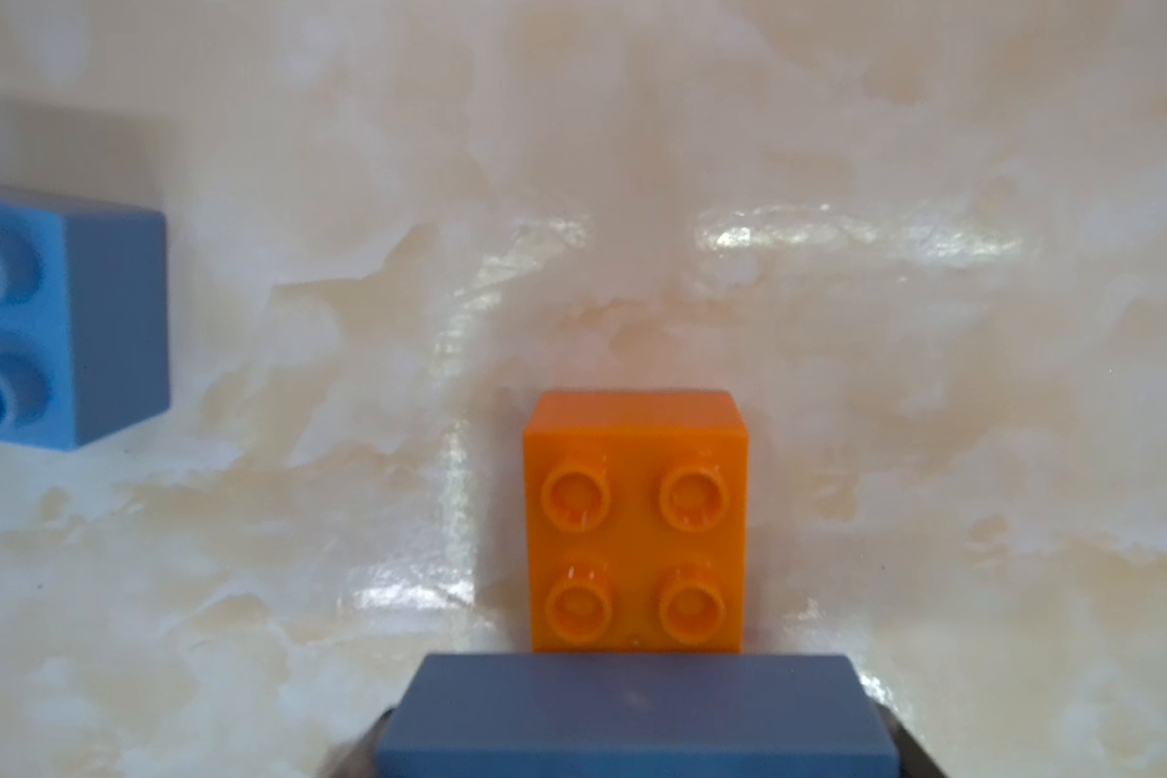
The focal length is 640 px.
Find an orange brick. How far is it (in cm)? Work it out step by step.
Position in the image: (633, 460)
Edges: (527, 521), (745, 521)
Apparent size = 745 - 527 = 218 px
Physical size: about 3.1 cm
Depth = focal length * physical size / apparent size = 640 * 3.1 / 218 = 9.1 cm
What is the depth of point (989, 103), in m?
0.097
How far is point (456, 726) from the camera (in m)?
0.078
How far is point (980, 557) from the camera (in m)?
0.112
